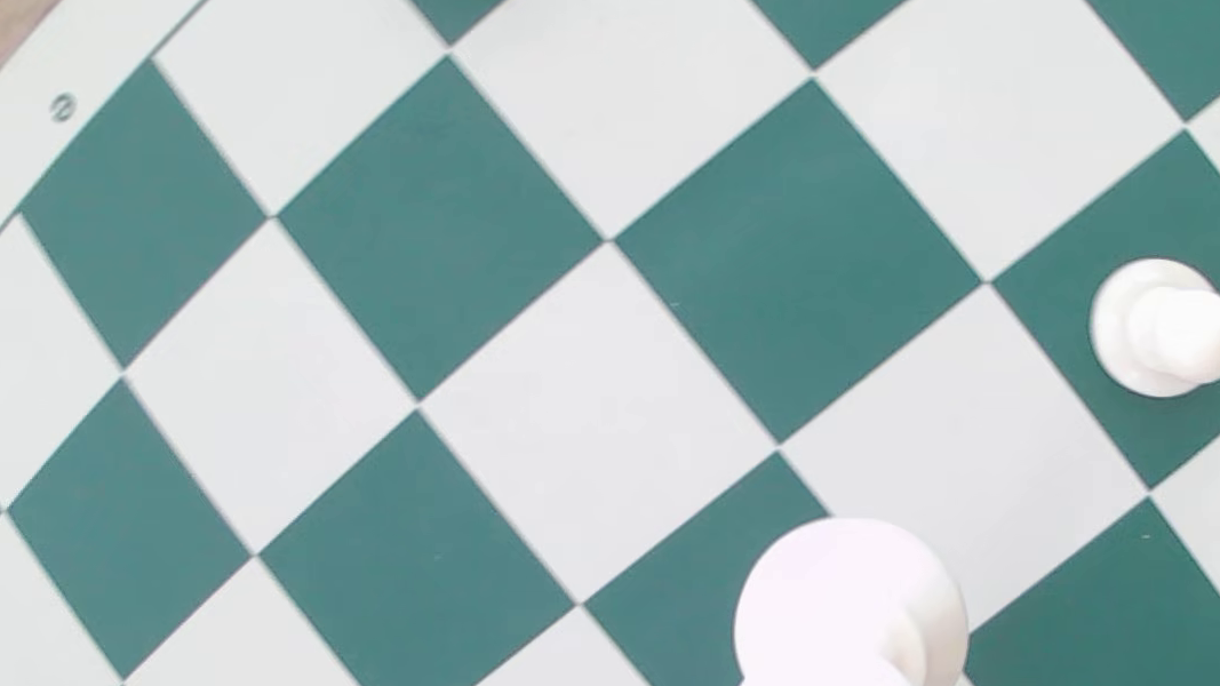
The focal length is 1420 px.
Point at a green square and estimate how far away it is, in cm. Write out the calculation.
Location: (791, 253)
Edges: (714, 158), (880, 361)
Size in the image = √((880 - 714)² + (361 - 158)²) = 262 px
Physical size ≈ 3.7 cm
Distance from the camera = focal length · physical size / size in the image = 1420 · 3.7 / 262 = 20.1 cm
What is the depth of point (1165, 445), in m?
0.196
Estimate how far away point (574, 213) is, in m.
0.196
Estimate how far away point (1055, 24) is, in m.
0.187
